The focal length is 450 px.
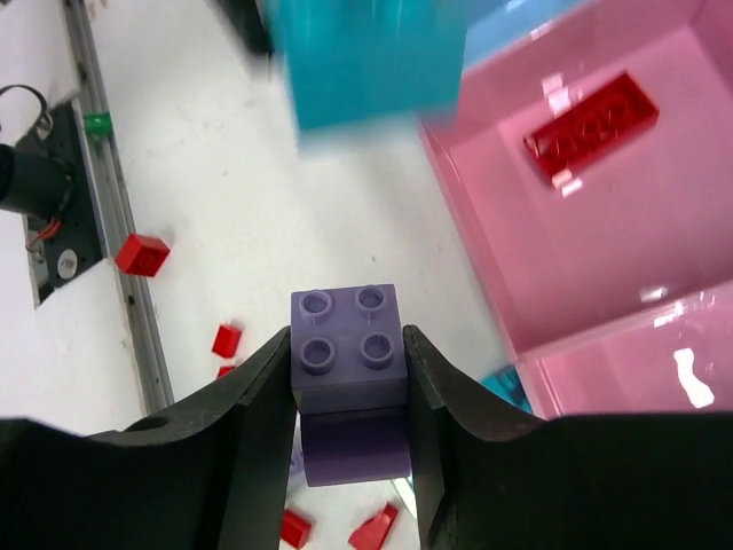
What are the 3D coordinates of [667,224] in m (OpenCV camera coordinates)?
(0.167, -0.030, 0.251)

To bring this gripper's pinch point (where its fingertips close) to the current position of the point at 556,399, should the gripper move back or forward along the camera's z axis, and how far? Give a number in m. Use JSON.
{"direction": "forward", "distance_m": 0.114}

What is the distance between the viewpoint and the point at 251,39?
0.323ft

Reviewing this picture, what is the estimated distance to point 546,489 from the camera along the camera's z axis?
0.04 metres

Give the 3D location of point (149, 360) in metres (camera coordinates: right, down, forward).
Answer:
(-0.197, 0.074, 0.405)

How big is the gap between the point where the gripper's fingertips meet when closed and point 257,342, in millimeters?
228

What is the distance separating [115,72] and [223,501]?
21.21 inches

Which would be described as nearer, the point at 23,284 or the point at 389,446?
the point at 389,446

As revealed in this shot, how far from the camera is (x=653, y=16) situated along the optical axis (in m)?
0.24

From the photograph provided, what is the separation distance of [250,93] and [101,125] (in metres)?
0.19

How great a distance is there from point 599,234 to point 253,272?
0.25 metres

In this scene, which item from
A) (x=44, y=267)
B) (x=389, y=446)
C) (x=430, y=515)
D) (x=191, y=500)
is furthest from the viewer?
(x=44, y=267)

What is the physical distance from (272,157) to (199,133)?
0.295 feet

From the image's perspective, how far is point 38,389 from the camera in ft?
1.52

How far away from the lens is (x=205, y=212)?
1.306ft

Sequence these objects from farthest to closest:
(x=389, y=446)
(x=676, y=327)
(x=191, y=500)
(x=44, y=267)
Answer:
1. (x=44, y=267)
2. (x=676, y=327)
3. (x=389, y=446)
4. (x=191, y=500)

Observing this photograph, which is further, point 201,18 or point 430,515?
point 201,18

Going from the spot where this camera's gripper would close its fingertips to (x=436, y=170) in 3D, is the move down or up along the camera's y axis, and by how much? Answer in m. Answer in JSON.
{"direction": "up", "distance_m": 0.075}

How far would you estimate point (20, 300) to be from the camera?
0.50 meters

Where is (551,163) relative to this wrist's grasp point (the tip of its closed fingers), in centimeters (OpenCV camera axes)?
(11.2, -8.6, 11.4)

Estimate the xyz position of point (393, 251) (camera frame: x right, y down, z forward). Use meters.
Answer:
(0.017, -0.019, 0.321)

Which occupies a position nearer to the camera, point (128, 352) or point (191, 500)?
point (191, 500)

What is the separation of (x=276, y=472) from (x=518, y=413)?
0.187 feet

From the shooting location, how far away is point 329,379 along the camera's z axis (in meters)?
0.12

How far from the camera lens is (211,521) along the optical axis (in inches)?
2.55

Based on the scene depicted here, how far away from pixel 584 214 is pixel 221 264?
0.28 meters

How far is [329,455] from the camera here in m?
0.13
